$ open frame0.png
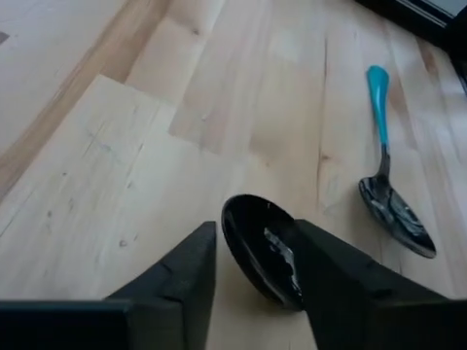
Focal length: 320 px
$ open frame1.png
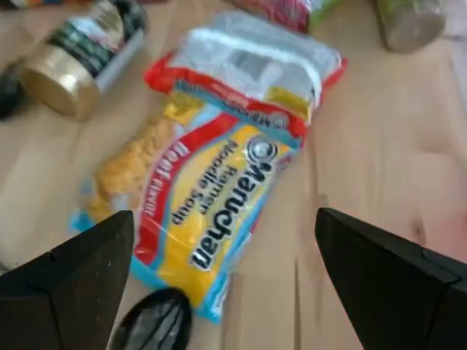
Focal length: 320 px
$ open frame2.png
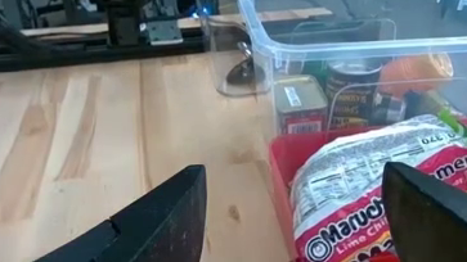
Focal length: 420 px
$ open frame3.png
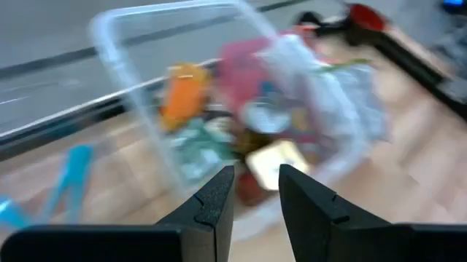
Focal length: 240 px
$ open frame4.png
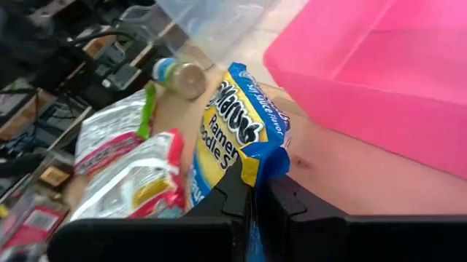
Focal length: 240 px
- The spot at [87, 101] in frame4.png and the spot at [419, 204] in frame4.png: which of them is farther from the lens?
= spot at [87, 101] in frame4.png
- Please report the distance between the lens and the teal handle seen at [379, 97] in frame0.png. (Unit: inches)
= 10
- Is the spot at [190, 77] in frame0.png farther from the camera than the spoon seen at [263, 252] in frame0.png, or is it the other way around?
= spot at [190, 77] in frame0.png
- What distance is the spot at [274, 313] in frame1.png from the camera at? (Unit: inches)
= 8
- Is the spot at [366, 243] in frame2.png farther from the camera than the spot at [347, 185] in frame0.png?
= Yes
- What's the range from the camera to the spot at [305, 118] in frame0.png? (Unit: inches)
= 8
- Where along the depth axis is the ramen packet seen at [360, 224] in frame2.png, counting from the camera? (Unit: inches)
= 9
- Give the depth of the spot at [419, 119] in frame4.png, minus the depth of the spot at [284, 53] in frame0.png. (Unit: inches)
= -6
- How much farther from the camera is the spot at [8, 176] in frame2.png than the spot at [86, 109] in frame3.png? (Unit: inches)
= 4
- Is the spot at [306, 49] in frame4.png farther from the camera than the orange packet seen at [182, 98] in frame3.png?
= No
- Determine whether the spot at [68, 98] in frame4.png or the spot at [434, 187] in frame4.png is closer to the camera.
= spot at [434, 187] in frame4.png
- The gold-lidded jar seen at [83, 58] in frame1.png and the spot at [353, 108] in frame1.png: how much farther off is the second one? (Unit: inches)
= 2
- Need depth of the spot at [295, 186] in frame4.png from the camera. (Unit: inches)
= 3
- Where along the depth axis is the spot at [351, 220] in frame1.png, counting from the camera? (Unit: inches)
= 4
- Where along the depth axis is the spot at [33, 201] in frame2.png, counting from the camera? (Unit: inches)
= 16
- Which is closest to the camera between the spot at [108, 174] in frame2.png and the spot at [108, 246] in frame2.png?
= spot at [108, 246] in frame2.png
